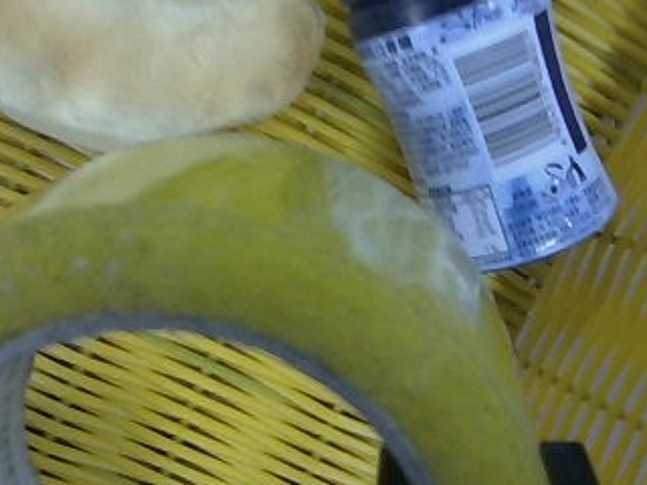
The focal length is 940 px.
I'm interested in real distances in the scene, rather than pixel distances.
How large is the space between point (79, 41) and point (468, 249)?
10.1 centimetres

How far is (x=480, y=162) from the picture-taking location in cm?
21.2

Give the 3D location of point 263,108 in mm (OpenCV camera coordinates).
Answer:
(-14, -33, 230)

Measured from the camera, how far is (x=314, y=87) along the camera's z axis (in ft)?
0.845

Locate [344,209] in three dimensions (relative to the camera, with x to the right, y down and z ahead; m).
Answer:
(0.003, -0.005, 0.132)

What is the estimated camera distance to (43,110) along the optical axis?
21.7 centimetres

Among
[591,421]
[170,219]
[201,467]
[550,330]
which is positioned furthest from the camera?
[201,467]

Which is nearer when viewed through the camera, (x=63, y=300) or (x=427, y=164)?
(x=63, y=300)

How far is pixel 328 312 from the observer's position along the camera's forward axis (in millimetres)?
119

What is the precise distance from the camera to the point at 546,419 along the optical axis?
25.4 centimetres

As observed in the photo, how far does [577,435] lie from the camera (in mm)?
244

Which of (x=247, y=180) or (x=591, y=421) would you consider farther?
(x=591, y=421)

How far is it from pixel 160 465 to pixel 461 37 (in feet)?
0.517

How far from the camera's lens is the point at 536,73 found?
20.8 centimetres

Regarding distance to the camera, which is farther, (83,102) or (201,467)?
(201,467)

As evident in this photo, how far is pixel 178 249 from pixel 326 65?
0.145 meters

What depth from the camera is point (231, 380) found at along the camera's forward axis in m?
0.278

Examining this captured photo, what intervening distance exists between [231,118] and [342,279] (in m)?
0.116

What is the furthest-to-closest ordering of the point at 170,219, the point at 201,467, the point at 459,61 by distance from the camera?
1. the point at 201,467
2. the point at 459,61
3. the point at 170,219

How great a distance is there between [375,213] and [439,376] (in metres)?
0.027

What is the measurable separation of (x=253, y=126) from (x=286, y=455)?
3.85 inches

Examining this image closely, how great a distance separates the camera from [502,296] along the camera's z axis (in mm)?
268

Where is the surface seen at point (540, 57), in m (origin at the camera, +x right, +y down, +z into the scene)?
(0.050, -0.042, 0.209)
